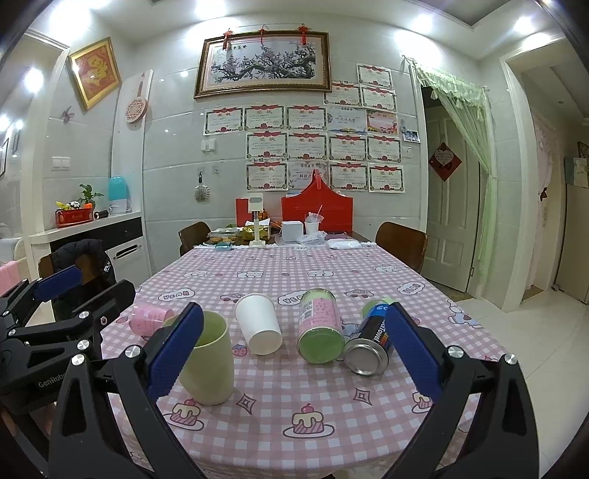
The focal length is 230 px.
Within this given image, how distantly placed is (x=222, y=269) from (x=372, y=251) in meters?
0.576

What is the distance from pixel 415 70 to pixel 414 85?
0.151 meters

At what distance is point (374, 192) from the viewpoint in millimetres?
1455

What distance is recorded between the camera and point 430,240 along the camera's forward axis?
7.269 feet

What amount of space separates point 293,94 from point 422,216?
1263 millimetres

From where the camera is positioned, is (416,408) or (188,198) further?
(188,198)

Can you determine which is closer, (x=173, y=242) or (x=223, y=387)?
(x=223, y=387)

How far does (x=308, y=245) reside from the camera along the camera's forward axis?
984 mm

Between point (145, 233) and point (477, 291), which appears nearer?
point (145, 233)

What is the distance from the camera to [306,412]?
8.19 inches

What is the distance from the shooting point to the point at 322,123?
4.427ft

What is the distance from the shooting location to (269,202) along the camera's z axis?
1454 mm

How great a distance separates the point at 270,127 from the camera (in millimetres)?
1349

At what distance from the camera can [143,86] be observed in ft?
3.860

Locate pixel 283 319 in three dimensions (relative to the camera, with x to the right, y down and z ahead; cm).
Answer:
(-1.8, 15.3, 42.2)

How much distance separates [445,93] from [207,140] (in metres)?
1.886

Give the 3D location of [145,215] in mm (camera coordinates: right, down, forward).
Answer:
(-1105, -188, 1442)
